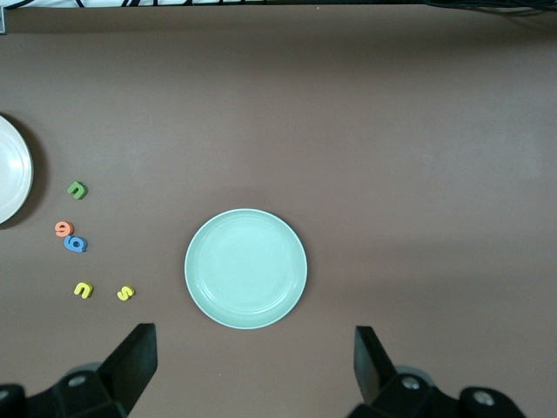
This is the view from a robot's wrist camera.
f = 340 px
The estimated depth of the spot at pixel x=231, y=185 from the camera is 563 mm.
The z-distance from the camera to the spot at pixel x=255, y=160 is 561 mm.
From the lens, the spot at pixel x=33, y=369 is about 585 mm away.
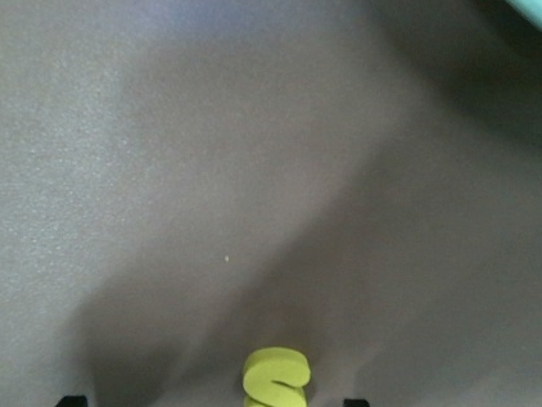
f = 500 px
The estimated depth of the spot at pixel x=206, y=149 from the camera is 139 mm.
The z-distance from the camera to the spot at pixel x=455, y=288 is 149 mm.
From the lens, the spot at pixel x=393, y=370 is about 154 mm away.
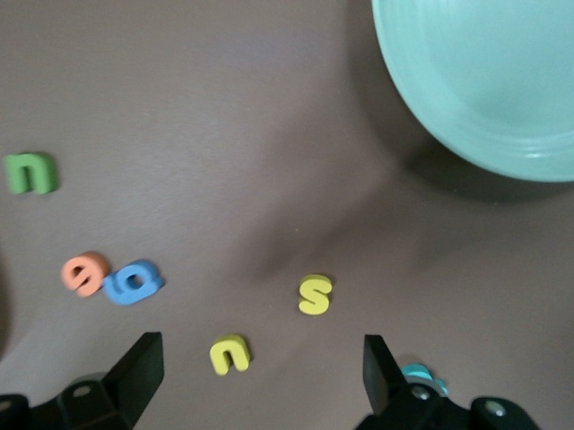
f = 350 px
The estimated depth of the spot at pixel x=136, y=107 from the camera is 205 mm.
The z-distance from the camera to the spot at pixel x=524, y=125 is 194 mm.
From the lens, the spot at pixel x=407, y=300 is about 226 mm away.
